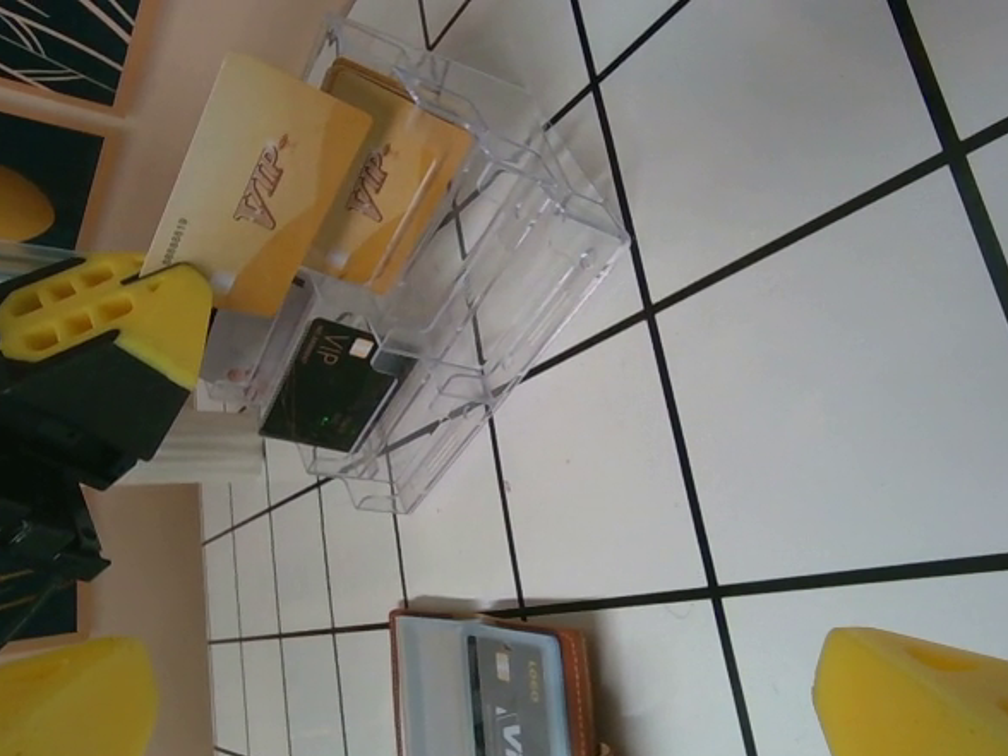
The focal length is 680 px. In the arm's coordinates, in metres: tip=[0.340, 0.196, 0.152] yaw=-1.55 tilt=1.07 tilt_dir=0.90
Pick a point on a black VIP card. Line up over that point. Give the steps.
Black VIP card: at (333, 393)
Where the gripper would land: (923, 584)
Gap right in the picture ≈ -0.228 m
Gap up in the picture ≈ 0.079 m
Picture right, in the arm's axes = (cos(yaw), sin(yaw)) = (cos(-1.55), sin(-1.55)) = (0.021, -1.000)
Picture up, in the arm's axes = (-sin(yaw), cos(yaw)) = (1.000, 0.021)
Move = gap right × picture right + gap up × picture up = -0.228 × (0.021, -1.000) + 0.079 × (1.000, 0.021) = (0.074, 0.230) m
Goal = tip + move = (0.340, 0.196) + (0.074, 0.230) = (0.414, 0.426) m
Distance to move = √(0.074² + 0.230²) = 0.242 m
Lined up before moving (within 0.02 m)? 0.242 ≥ 0.02, so no
